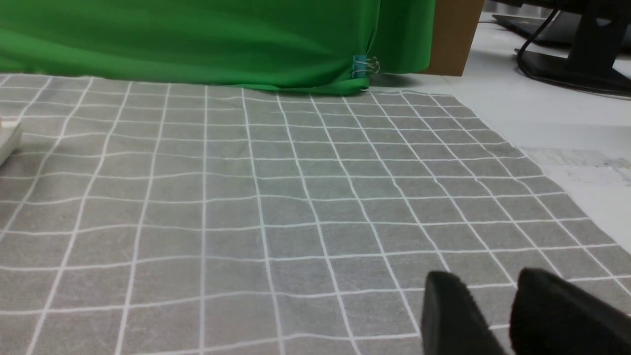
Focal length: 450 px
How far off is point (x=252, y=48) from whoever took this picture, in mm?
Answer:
579
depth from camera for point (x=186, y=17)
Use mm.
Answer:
554
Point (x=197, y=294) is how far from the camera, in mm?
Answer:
295
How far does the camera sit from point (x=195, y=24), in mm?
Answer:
559
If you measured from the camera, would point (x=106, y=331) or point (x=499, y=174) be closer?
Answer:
point (x=106, y=331)
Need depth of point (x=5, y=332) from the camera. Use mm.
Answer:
256
